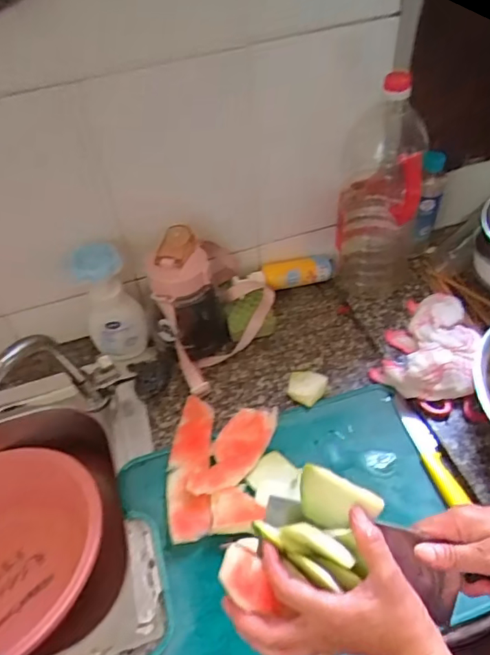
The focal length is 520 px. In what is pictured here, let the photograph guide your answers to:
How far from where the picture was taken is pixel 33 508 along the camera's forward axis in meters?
0.790

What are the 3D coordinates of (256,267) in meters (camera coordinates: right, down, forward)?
(0.018, -0.093, 0.801)

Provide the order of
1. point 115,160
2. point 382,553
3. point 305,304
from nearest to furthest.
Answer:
point 382,553 < point 115,160 < point 305,304

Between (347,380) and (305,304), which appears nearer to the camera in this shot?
(347,380)

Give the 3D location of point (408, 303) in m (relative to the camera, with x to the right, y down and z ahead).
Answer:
(0.246, -0.036, 0.779)

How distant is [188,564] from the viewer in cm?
58.0

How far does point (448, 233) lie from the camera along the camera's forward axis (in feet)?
2.755

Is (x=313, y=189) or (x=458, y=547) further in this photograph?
(x=313, y=189)

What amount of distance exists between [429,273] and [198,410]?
416 mm

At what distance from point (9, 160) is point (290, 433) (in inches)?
18.63

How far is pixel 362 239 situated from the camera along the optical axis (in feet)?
2.642

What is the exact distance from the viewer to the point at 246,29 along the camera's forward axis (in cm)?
56.1

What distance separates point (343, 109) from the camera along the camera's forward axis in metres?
0.645

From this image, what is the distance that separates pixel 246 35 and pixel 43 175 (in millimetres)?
288

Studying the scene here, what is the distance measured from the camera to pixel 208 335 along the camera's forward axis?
793 mm

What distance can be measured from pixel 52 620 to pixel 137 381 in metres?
0.296

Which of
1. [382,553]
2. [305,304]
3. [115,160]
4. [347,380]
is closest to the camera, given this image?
[382,553]

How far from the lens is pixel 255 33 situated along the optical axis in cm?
56.5

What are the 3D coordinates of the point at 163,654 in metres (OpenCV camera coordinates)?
(-0.083, 0.333, 0.530)

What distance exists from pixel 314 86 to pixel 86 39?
0.821 feet

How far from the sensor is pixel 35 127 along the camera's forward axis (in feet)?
1.836

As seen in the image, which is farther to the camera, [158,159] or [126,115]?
[158,159]

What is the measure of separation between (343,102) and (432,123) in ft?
0.597
